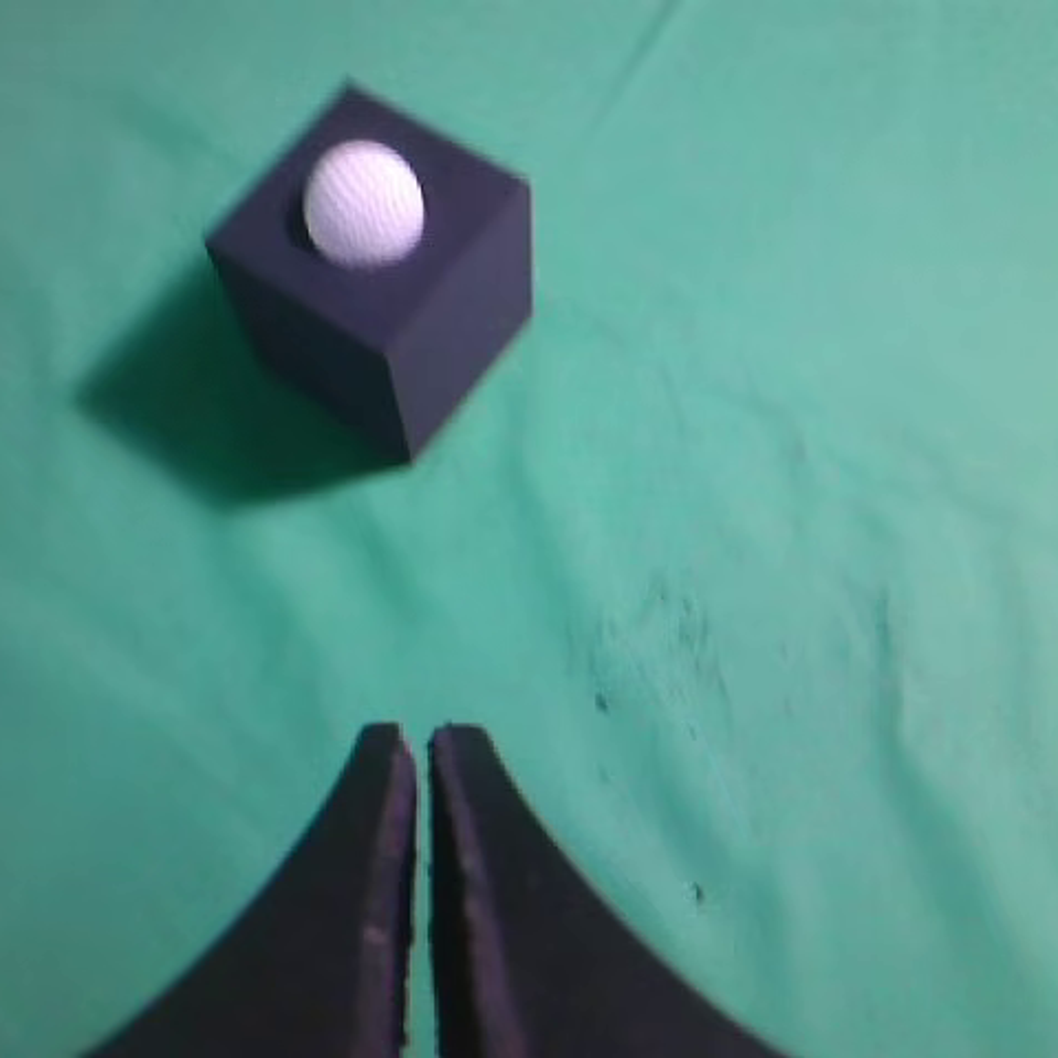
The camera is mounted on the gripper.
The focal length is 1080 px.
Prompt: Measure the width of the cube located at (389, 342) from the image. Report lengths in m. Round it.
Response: 0.11 meters

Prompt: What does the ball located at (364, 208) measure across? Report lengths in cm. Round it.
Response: 4 centimeters

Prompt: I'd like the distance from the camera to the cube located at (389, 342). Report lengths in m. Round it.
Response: 0.34 meters

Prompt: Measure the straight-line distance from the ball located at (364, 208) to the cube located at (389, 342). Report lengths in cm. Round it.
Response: 5 centimeters

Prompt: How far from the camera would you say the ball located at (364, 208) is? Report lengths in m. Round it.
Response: 0.35 meters

